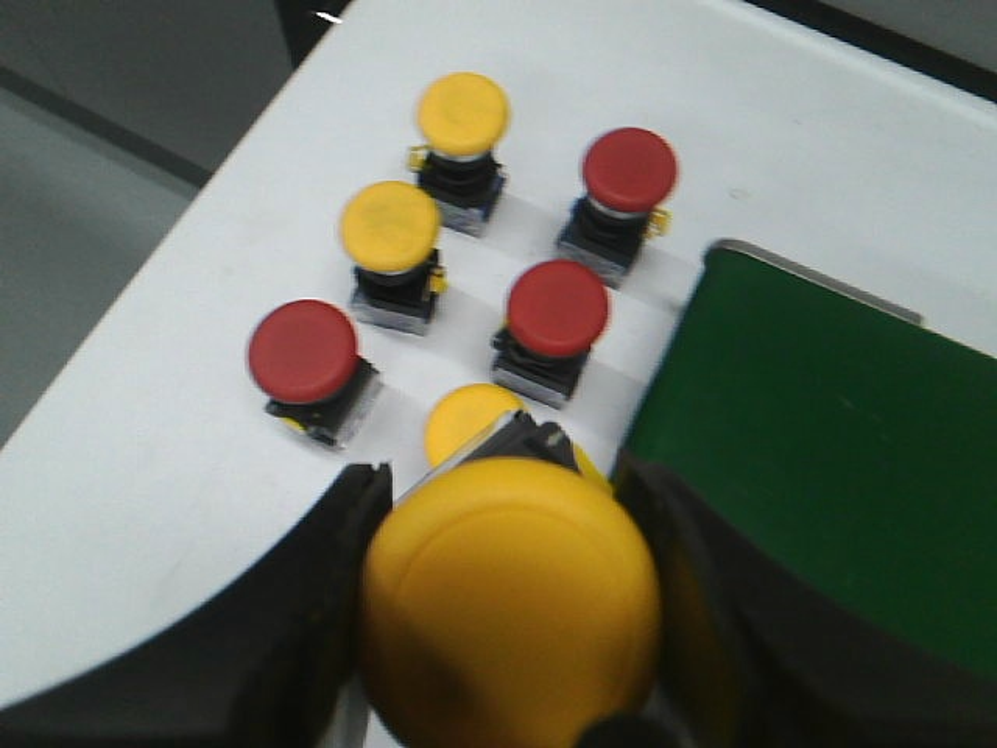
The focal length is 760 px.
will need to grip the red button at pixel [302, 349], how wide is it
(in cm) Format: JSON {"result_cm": 3.7}
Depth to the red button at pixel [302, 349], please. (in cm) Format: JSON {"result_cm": 26.5}
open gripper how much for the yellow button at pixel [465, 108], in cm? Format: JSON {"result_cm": 3.6}
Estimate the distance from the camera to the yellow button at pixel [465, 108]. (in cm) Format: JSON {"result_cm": 30.4}
